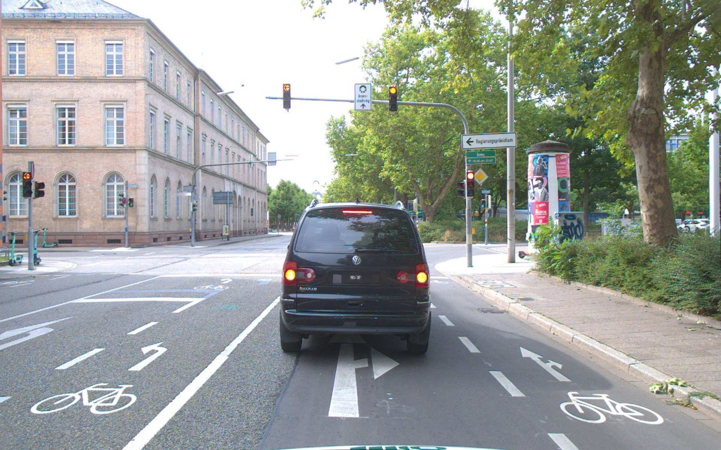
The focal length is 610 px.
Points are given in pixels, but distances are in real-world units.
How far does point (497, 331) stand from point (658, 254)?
11.5ft

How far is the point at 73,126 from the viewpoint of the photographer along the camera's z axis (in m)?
42.0

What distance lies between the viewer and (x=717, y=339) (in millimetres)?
7379

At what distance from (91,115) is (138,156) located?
12.5 feet

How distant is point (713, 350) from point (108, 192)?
123 feet

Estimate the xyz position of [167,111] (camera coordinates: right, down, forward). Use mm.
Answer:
(-14087, -7411, 42951)

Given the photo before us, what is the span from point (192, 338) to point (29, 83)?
120 ft

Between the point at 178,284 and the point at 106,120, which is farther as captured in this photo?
the point at 106,120

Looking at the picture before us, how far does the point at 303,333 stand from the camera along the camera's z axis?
659 cm

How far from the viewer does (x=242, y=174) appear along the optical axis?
70599 millimetres

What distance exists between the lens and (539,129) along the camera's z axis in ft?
164

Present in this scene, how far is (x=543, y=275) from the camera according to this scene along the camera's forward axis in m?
15.5

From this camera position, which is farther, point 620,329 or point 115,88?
point 115,88

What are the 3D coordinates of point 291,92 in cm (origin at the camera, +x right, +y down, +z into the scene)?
(-254, -419, 2070)

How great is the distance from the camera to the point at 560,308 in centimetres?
1049

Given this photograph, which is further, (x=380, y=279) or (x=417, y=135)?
(x=417, y=135)

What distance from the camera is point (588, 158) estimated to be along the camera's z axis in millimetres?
42524

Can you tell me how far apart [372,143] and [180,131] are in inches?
604

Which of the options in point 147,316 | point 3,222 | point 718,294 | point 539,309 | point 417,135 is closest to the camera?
point 718,294

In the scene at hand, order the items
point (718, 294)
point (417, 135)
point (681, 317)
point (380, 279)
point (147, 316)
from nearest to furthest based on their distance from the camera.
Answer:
point (380, 279) < point (718, 294) < point (681, 317) < point (147, 316) < point (417, 135)

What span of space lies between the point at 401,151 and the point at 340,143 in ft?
66.3

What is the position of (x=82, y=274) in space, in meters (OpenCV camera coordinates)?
(-8.98, 1.61, 19.19)

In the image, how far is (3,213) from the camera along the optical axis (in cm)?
2151
